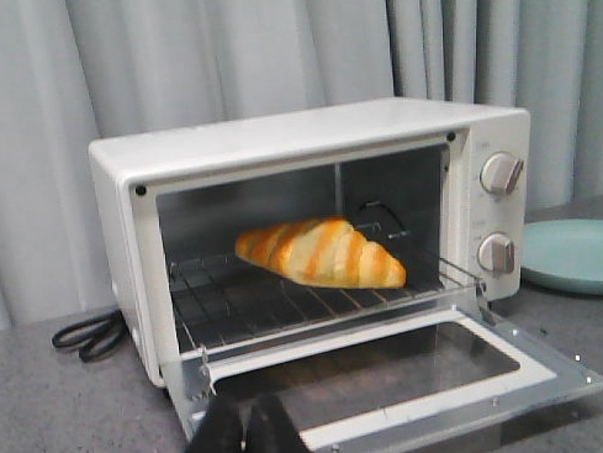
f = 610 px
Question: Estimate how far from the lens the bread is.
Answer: Around 19.6 inches.

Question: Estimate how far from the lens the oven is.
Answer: Around 20.5 inches.

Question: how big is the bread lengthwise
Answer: Around 5.5 inches.

